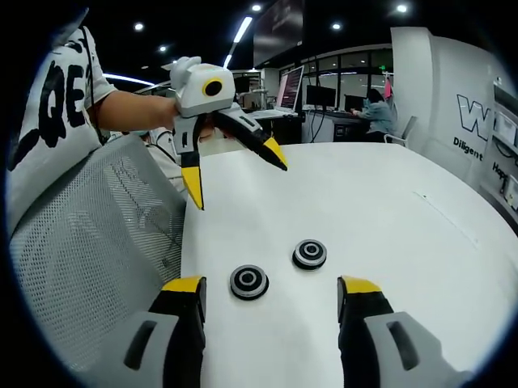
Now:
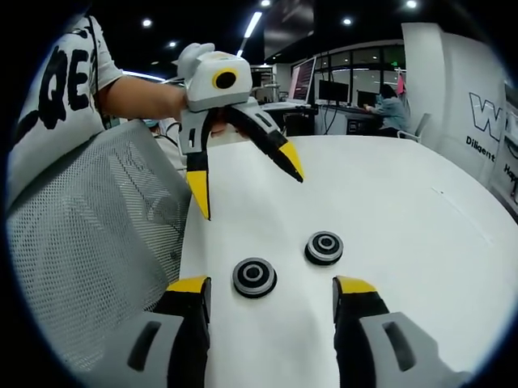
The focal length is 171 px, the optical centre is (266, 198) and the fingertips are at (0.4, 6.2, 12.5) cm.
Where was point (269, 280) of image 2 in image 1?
[262, 284]
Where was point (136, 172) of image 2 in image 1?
[129, 182]
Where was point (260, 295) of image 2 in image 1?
[254, 298]
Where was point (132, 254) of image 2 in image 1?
[131, 261]
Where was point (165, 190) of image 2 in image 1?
[158, 199]
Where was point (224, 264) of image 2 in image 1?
[221, 270]
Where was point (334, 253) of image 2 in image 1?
[319, 258]
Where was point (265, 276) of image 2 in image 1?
[258, 281]
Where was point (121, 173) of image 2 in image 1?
[116, 183]
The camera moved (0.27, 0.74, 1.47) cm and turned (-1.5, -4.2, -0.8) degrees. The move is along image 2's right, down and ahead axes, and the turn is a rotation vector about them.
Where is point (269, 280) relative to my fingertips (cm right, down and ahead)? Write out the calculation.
Match in image 1: (262, 284)
Lens distortion: small
Corrected for the turn = (262, 284) rotated by (1.5, 4.2, 0.8) degrees = (273, 279)
Parallax in x = 273 − 269 = 4 px, too small to triangulate
Depth ≈ 14.9 cm
Right of the camera ≈ 0.2 cm
Down from the camera ≈ 7.8 cm
Offset = (right, down, depth) − fingertips = (0.2, 7.8, 14.9) − (0.4, 6.2, 12.5) = (-0.2, 1.6, 2.4) cm
Would closing now pinch that exact spot? no
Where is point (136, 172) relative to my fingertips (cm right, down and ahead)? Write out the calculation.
Match in image 1: (129, 182)
Lens distortion: too large to triangulate
Depth ≈ 20.1 cm
Right of the camera ≈ -19.7 cm
Down from the camera ≈ -3.8 cm
Offset = (right, down, depth) − fingertips = (-19.7, -3.8, 20.1) − (0.4, 6.2, 12.5) = (-20.1, -10.0, 7.6) cm
Would closing now pinch that exact spot? no
